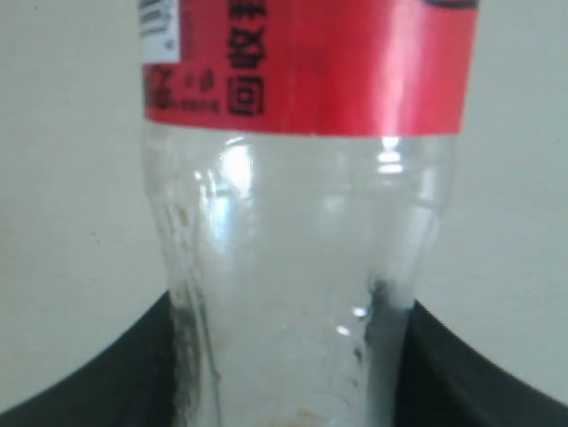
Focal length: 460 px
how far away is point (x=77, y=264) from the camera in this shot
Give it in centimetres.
It's roughly 27.8 centimetres from the lens.

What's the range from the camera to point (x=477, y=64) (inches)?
Around 11.8 inches.

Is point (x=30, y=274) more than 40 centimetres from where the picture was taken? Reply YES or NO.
NO

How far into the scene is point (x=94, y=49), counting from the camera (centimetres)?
Around 31.9 centimetres.

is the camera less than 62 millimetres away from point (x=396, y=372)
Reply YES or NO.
NO

